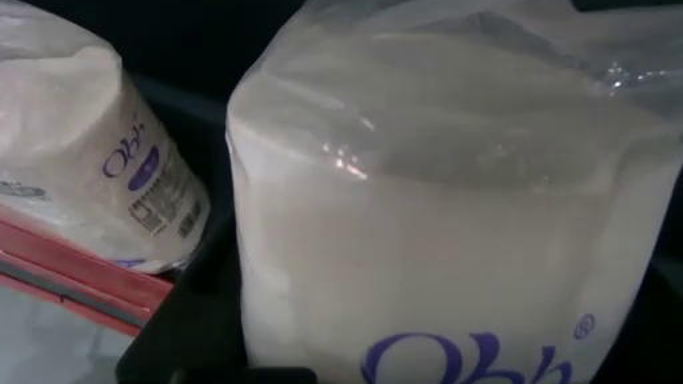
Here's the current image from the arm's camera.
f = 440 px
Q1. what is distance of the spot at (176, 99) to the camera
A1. 375 mm

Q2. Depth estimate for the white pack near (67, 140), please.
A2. 169 mm

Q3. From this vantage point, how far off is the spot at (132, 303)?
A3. 314 mm

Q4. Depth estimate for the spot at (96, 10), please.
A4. 423 mm

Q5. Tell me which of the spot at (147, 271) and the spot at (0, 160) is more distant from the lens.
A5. the spot at (147, 271)

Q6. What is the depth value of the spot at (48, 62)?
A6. 173 mm

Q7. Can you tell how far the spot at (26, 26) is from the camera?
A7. 188 mm

